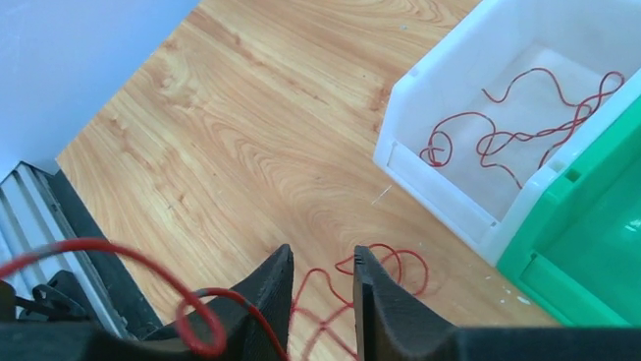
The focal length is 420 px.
Question: To drag the white bin at (575, 22) across to the green bin at (632, 253), does it go up or down in the image? Answer in JSON.
Answer: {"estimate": "down"}

Question: Looking at the picture, are the fingertips to the right or to the left of the green bin at (632, 253)? Answer in JSON.
Answer: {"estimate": "left"}

Question: In image coordinates, is the end effector's position left of the white bin at (575, 22)? Answer in JSON.
Answer: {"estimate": true}

Question: Would moving the gripper ahead by 4 cm leave its fingertips short of the green bin at (632, 253)? Answer in JSON.
Answer: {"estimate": true}

